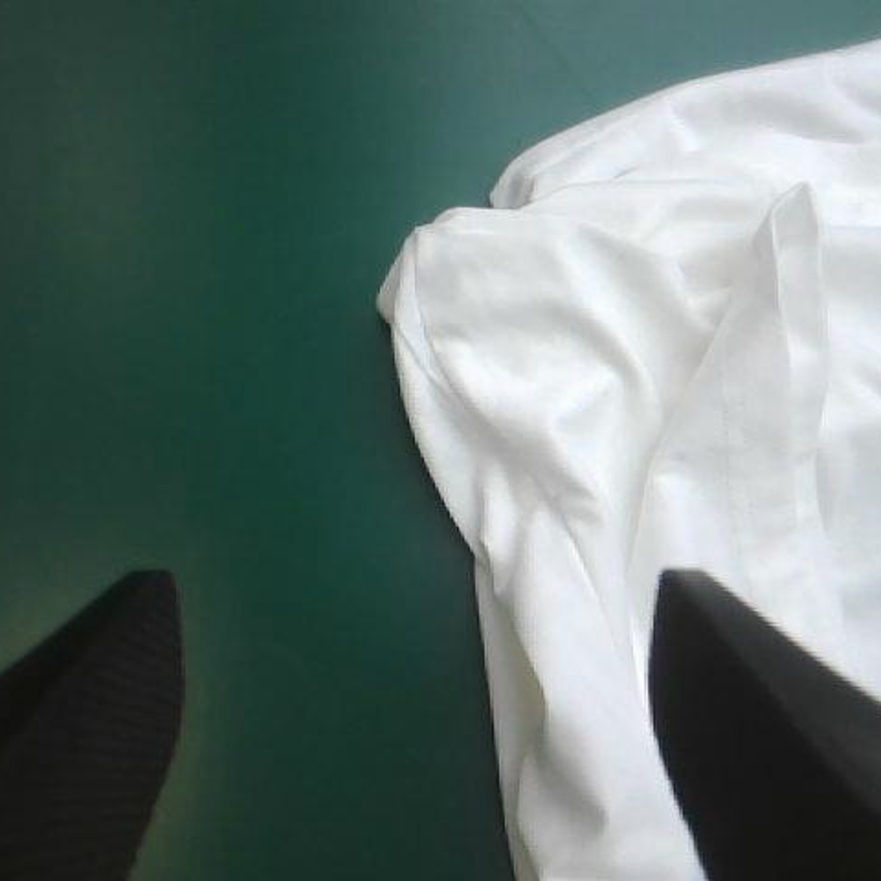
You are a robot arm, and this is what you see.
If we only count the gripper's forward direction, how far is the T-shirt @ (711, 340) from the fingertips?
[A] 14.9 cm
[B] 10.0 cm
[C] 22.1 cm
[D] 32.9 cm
C
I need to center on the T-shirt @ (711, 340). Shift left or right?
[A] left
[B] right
B
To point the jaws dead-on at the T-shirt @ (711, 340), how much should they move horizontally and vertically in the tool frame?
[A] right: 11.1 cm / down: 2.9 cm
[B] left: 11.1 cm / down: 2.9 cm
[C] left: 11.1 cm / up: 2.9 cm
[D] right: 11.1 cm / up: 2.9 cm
A
